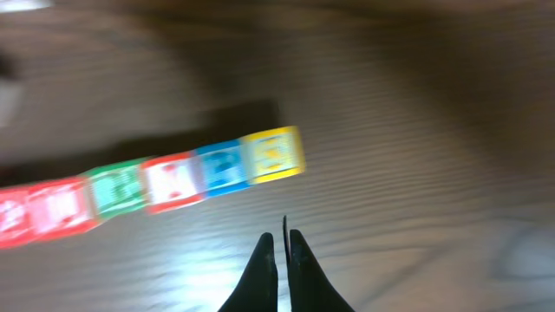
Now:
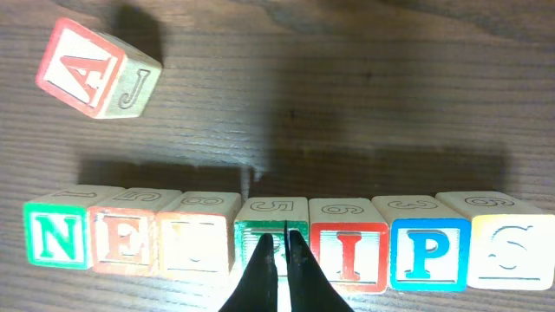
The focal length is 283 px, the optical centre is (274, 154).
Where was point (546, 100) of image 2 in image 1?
[296, 66]
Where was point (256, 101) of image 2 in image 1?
[107, 99]
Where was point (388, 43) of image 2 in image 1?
[190, 46]
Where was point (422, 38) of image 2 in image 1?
[212, 39]
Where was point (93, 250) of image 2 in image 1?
out of view
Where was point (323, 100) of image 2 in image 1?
[157, 90]
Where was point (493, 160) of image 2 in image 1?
[278, 108]
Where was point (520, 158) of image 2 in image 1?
[293, 103]
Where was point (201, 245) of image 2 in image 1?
[74, 202]
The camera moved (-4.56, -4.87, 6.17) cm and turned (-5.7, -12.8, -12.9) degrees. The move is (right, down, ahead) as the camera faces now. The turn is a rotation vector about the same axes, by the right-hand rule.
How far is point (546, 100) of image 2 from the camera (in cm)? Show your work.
In image 1: (296, 66)
Lens distortion: small
Corrected for the turn = (296, 66) rotated by (5.7, 12.8, 12.9) degrees = (388, 44)
Disparity in x = 388 - 546 = -158 px
Pixels from centre = 388 - 274 = 114 px
Depth = (focal length · move right - pixels from centre · move ahead) / disparity = (283 · (-4.56) - 114 · 6.17) / (-158) = (-1290.48 - 703.38) / (-158) = -1993.86 / (-158) = 12.6 cm
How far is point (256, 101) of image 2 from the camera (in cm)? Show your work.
In image 1: (107, 99)
Lens distortion: small
Corrected for the turn = (107, 99) rotated by (5.7, 12.8, 12.9) degrees = (197, 49)
Disparity in x = 197 - 256 = -59 px
Pixels from centre = 197 - 274 = -77 px
Depth = (focal length · move right - pixels from centre · move ahead) / disparity = (283 · (-4.56) - (-77) · 6.17) / (-59) = (-1290.48 - (-475.09)) / (-59) = -815.39 / (-59) = 13.8 cm
